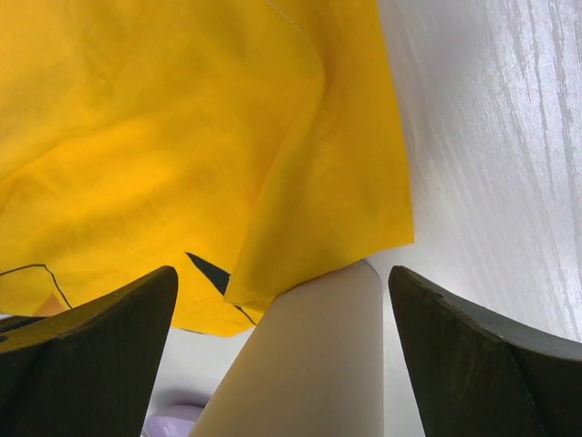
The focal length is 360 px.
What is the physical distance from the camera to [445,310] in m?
0.098

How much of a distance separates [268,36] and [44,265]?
0.937 feet

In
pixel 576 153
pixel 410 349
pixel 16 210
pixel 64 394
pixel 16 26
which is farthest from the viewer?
pixel 16 210

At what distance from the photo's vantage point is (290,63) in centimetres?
16.0

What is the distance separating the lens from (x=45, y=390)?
68mm

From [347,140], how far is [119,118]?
13.1cm

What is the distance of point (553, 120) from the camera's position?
5.58 inches

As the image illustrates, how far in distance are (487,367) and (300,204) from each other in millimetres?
122

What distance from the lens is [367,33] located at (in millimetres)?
144

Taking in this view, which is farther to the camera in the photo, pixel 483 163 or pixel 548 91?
pixel 483 163

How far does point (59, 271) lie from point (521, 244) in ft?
1.139

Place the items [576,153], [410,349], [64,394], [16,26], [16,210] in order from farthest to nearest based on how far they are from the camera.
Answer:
[16,210] > [16,26] > [576,153] > [410,349] > [64,394]

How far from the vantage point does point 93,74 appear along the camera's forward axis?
189mm

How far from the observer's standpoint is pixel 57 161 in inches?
9.49

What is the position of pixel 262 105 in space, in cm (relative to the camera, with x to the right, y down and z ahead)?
(-1.4, -5.6, 17.8)

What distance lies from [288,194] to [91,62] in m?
0.124

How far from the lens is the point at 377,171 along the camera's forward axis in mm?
177

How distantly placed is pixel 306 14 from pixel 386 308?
6.94 inches

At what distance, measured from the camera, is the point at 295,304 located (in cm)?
16.4

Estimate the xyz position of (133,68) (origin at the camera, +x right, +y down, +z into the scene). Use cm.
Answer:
(-8.0, -7.6, 18.2)

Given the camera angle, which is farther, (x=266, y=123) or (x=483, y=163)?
(x=266, y=123)

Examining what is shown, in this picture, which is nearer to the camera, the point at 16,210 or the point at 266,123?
the point at 266,123

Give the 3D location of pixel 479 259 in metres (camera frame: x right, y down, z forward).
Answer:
(0.101, 0.022, 0.189)
